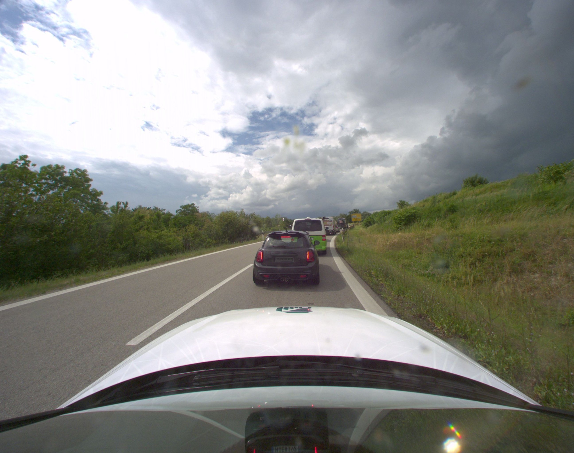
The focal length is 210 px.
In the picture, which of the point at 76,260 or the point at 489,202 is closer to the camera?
the point at 76,260

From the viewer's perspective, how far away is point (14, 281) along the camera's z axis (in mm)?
8471

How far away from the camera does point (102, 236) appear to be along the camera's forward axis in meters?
12.8

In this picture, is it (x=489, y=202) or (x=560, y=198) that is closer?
(x=560, y=198)

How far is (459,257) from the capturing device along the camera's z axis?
7810mm

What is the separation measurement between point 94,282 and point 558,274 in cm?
1199

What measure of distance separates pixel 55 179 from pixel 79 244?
9373mm

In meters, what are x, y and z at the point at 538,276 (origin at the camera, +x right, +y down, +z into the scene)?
(6.06, 1.24, 5.27)

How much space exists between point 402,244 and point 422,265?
15.4 ft

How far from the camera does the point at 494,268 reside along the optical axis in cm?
647

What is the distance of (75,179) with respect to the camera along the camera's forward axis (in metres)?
16.7

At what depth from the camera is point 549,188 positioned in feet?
44.0

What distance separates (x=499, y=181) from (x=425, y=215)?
12.9 metres

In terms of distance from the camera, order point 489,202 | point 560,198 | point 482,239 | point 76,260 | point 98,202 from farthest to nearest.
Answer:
point 98,202 → point 489,202 → point 560,198 → point 76,260 → point 482,239

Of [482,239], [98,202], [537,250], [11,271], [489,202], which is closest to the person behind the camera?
[537,250]

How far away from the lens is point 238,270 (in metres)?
7.49

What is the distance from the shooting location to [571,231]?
5.81 metres

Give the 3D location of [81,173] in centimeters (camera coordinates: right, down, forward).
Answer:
(-1681, -410, 1720)

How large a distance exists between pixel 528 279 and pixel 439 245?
423 cm

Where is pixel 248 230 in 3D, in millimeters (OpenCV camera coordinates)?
(-6302, 748, 31610)

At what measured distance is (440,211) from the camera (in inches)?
825

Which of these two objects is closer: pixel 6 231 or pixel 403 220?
pixel 6 231

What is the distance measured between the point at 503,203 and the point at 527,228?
960cm
